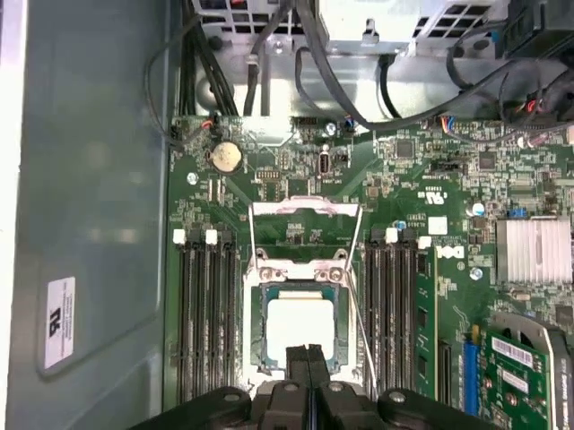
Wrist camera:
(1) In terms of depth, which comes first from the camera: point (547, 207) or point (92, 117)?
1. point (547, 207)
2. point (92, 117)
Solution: 2
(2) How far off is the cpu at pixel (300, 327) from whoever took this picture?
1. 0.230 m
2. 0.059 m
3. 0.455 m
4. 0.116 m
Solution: 1
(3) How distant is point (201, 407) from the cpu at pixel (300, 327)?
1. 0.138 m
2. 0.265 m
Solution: 1
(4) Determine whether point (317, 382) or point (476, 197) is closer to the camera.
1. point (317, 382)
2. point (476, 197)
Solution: 1
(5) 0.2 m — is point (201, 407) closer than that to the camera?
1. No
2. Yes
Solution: 2
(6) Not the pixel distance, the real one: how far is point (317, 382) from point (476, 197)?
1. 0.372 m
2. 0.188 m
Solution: 2
